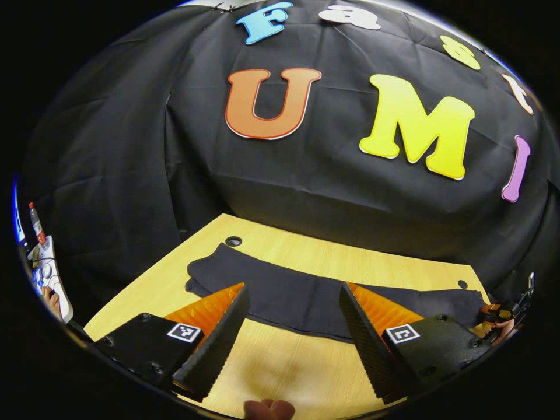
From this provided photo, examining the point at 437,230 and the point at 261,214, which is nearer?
the point at 437,230

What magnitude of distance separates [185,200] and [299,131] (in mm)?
601

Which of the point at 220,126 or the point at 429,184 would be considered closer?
the point at 429,184

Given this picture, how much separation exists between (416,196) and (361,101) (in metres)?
0.363

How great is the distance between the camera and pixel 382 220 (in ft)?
1.741

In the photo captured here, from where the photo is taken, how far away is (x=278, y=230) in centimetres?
70.0

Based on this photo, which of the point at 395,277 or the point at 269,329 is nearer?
the point at 269,329

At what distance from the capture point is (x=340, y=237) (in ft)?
2.054

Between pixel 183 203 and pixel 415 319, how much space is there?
2.957 ft

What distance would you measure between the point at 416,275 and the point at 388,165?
1.379ft

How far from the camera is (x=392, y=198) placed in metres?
0.483

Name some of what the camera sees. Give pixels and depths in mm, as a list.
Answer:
- jeans (301, 294): 406 mm

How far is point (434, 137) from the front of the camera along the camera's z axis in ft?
1.176

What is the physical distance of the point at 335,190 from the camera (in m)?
0.549

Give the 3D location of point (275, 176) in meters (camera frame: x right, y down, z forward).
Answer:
(-0.016, -0.127, 0.613)

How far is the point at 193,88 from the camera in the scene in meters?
0.532

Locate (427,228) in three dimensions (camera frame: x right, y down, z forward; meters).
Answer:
(0.488, 0.068, 0.476)

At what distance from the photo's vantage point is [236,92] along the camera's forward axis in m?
0.530
